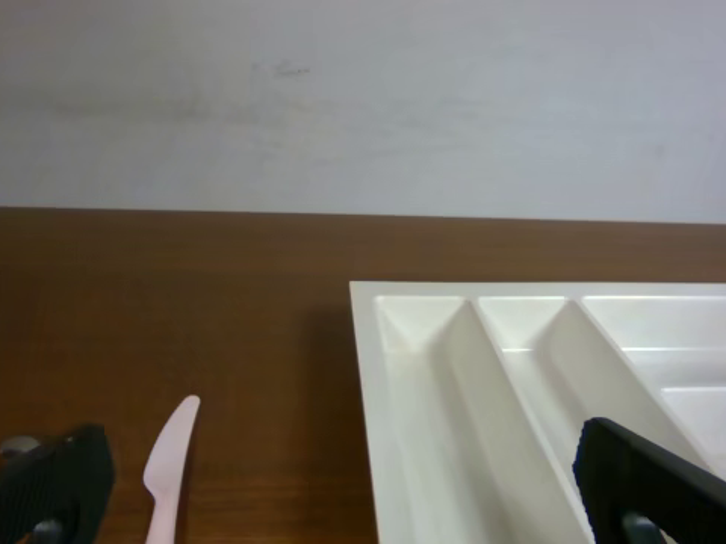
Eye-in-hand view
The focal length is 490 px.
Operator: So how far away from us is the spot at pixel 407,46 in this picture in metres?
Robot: 0.535
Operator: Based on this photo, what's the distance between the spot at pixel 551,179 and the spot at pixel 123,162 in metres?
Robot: 0.519
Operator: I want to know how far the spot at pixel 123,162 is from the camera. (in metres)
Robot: 0.567
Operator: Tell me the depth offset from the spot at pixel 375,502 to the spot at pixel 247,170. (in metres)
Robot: 0.362
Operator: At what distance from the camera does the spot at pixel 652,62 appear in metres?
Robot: 0.563
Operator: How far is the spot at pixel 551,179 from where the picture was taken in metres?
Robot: 0.619
